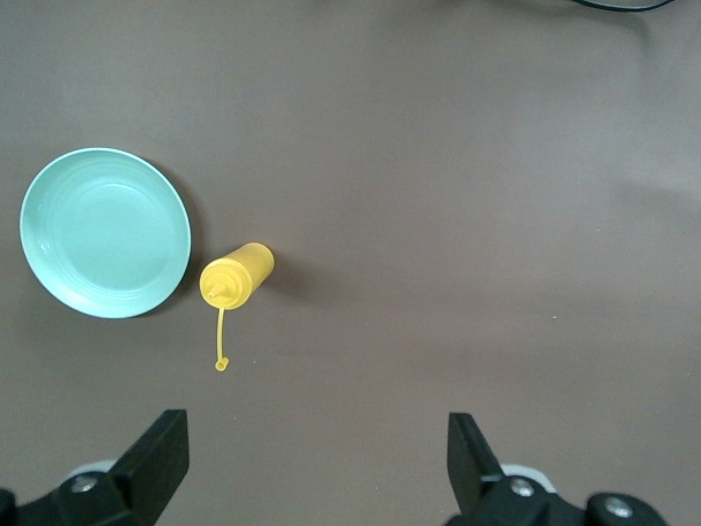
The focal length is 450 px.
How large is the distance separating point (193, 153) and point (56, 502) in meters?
0.474

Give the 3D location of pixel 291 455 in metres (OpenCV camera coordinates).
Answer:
(-0.078, 0.255, 0.587)

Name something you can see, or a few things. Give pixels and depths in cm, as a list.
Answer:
- bottle (236, 277): 39.3 cm
- mint green plate (105, 233): 53.3 cm

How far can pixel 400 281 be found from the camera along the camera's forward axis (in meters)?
0.545

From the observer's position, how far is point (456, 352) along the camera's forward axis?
1.838 ft

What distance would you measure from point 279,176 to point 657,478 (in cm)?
63.4

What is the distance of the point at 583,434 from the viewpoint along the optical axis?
1.904 ft

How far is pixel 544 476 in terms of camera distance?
1.937 feet

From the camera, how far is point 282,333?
1.830 ft

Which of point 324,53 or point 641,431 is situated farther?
point 641,431

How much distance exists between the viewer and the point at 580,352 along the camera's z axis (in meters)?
0.560

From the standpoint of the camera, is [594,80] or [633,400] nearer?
[594,80]

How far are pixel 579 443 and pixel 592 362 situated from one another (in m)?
0.114

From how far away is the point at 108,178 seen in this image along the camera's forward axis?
0.518 m

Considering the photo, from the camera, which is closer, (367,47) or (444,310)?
(367,47)

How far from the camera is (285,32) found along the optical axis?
1.633ft

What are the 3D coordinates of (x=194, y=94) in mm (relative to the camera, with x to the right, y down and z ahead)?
(-180, -194, 510)

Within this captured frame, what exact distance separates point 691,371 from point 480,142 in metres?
0.402
